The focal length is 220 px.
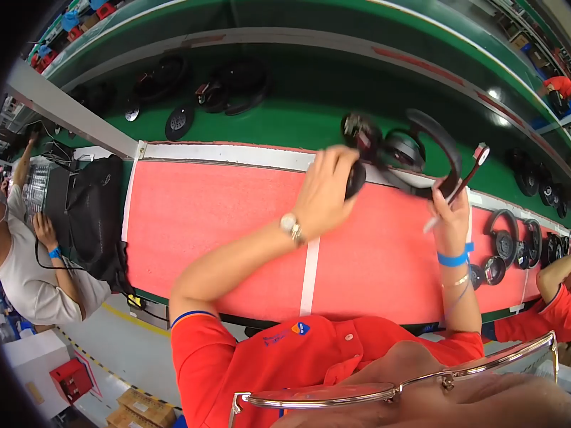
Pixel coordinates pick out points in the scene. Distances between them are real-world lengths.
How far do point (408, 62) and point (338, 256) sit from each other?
523mm

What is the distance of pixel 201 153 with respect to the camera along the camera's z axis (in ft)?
1.32

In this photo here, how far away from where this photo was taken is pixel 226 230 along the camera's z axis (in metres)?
0.37

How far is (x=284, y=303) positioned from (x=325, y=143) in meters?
0.35

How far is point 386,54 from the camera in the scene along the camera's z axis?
408 mm

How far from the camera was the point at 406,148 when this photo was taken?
25.0 cm

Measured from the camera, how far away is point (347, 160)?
0.931 ft

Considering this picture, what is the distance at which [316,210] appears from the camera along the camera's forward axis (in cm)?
29.4

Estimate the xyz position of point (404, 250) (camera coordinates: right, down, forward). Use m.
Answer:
(0.225, 0.070, 0.367)

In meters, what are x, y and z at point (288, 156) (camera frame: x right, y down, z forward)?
(0.004, -0.106, 0.393)

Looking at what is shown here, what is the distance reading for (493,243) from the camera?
351mm

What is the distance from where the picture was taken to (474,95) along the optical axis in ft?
1.27

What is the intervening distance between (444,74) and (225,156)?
60.9 centimetres

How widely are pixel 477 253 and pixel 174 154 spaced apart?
27.77 inches

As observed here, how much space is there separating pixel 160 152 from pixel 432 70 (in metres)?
0.71

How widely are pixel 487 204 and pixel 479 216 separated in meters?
0.05

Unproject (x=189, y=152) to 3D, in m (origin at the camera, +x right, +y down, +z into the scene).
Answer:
(-0.197, -0.124, 0.403)

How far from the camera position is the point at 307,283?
1.191 feet
